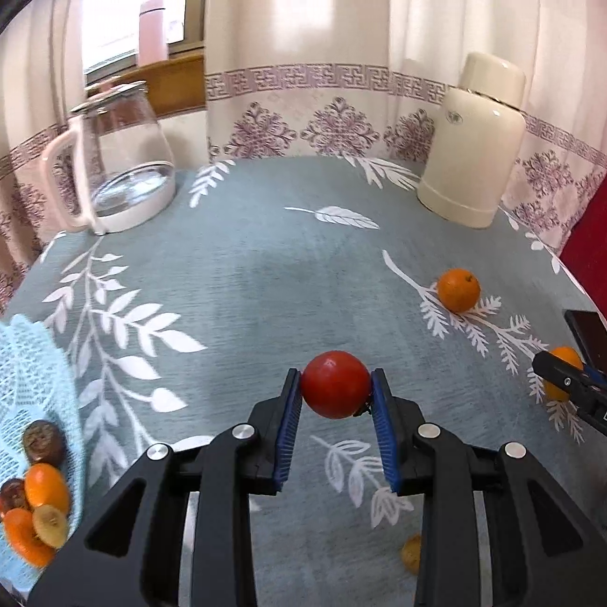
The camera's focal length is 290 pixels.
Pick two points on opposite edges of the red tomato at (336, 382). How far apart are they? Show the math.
Physical size ~ 2.8 cm
Edges: (336, 350), (336, 419)
Apparent size = 419 - 350 = 69 px
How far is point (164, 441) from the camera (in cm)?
14.7
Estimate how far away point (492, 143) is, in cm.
27.3
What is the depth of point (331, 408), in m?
0.11
